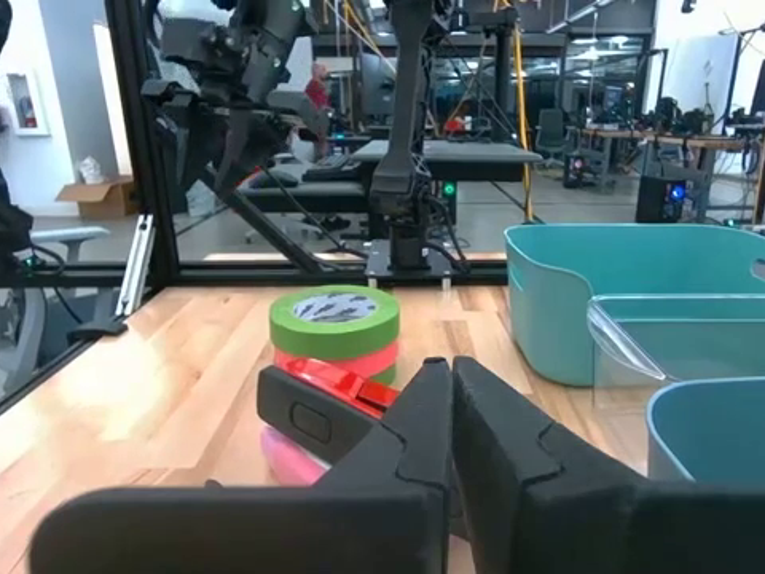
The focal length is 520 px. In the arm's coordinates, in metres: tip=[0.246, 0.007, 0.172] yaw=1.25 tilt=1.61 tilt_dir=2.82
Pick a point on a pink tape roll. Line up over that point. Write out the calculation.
Pink tape roll: pixel (373, 364)
Spot straight below the gripper: below the image
Gap right in the image: about -0.036 m
Gap up in the image: about 0.327 m
Image right, in the arm's axes = (cos(yaw), sin(yaw)) = (cos(1.25), sin(1.25)) = (0.315, 0.949)
Image up, in the arm's axes = (-sin(yaw), cos(yaw)) = (-0.949, 0.315)
Move = gap right * image right + gap up * image up = -0.036 * (0.315, 0.949) + 0.327 * (-0.949, 0.315) = (-0.322, 0.069) m
Goal = tip + move = (0.246, 0.007) + (-0.322, 0.069) = (-0.076, 0.076) m
Length of the move = sqrt((-0.322)^2 + 0.069^2) = 0.329 m
Lined up already (within 0.02 m)? 0.329 >= 0.02, so no
